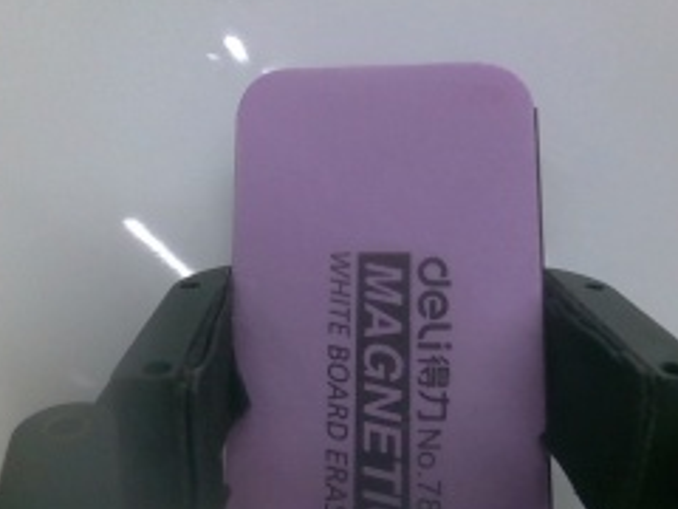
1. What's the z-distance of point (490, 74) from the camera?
~9.0cm
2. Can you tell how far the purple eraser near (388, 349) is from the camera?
~8.5cm
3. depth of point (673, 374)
~6.8cm
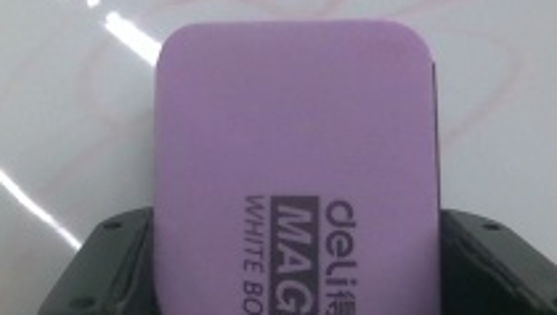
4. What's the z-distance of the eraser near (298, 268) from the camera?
~8.5cm
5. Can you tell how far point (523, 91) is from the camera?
~13.4cm
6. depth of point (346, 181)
~8.7cm
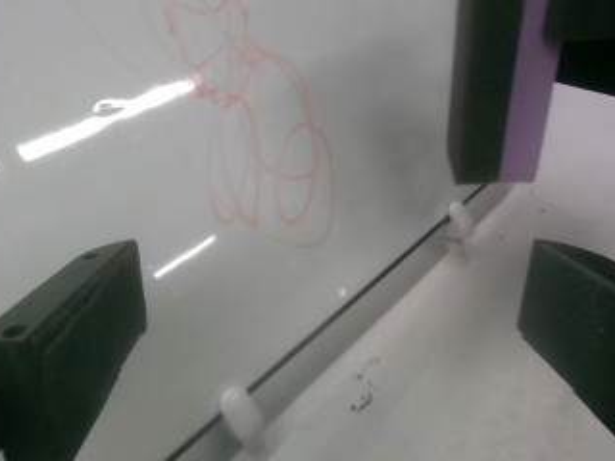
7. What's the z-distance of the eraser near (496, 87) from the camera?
~14.4cm
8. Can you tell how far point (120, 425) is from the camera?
~14.1cm
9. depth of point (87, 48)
~15.1cm
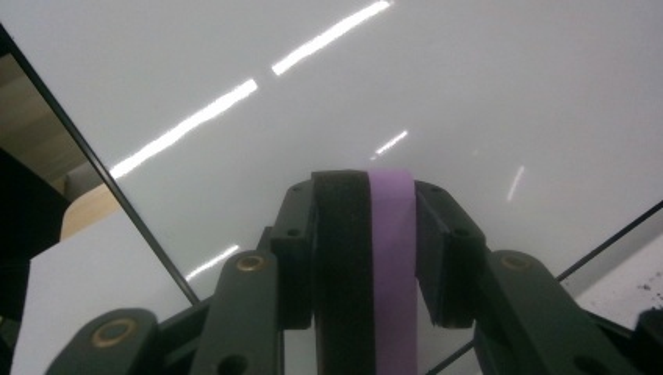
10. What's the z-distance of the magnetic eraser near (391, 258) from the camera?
~9.1cm
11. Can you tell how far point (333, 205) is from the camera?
~9.1cm
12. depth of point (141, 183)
~12.8cm
